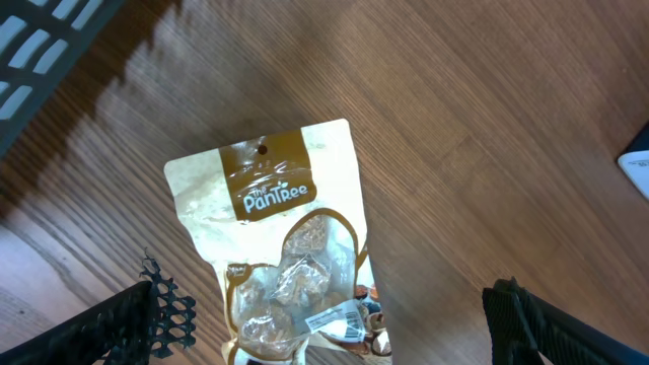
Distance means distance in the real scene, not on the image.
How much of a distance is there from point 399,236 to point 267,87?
184 mm

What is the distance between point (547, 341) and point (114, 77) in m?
0.308

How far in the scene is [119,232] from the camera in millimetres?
269

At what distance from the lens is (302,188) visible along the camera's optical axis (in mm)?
273

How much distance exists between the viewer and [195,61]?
268 mm

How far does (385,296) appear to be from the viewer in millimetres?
321

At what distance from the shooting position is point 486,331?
349mm

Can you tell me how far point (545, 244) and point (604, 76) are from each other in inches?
7.51

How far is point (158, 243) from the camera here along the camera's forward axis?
275 millimetres

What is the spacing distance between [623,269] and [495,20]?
0.321 m

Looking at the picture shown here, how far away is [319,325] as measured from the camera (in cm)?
26.9

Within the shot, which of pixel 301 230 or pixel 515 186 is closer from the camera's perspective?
pixel 301 230

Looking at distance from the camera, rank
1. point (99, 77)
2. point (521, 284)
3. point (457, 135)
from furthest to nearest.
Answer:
point (521, 284) > point (457, 135) > point (99, 77)

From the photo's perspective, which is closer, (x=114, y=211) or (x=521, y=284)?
(x=114, y=211)

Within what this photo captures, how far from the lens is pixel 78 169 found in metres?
0.258

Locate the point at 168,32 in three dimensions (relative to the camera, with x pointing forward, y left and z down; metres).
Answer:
(0.262, 0.126, -0.121)

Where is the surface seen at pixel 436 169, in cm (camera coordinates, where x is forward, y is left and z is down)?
(31.9, -10.8, -1.3)

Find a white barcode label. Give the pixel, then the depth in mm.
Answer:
(335, 319), 272 mm
